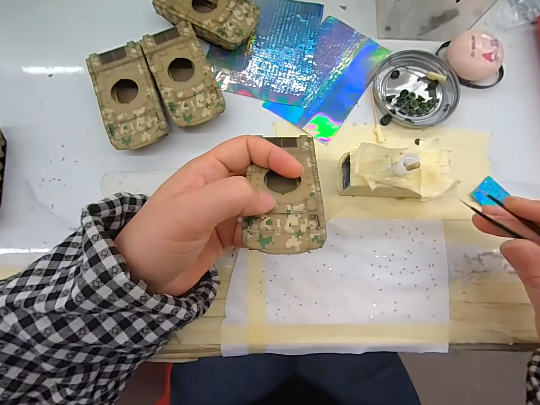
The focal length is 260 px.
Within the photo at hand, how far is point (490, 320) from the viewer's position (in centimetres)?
21.2

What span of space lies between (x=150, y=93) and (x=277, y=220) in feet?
0.556

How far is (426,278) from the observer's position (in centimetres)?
21.9

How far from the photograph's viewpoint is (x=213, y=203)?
0.414 ft

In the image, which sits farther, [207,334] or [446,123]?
[446,123]

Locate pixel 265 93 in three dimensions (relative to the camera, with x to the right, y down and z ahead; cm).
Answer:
(-0.5, -10.7, 25.3)

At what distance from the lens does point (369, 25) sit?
0.267m

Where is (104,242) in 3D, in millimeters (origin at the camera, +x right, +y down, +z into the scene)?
(-80, 20, 124)

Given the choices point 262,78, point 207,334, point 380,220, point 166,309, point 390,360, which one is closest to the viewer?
point 166,309

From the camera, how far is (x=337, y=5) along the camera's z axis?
274 mm

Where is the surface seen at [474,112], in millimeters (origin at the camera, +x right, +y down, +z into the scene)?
(199, -87, 249)

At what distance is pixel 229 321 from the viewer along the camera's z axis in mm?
209

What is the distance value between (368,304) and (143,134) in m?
0.240

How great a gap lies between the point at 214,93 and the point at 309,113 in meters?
0.090

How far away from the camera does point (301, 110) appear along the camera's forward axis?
0.247m

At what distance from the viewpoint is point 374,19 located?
0.268m

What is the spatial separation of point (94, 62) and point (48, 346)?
22.9 centimetres

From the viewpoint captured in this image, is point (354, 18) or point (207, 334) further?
point (354, 18)

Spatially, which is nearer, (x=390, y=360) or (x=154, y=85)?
(x=154, y=85)

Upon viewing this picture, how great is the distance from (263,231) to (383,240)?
128mm

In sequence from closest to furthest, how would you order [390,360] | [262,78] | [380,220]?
[380,220]
[262,78]
[390,360]

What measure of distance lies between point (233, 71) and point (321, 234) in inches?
7.72

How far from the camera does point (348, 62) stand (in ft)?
0.840
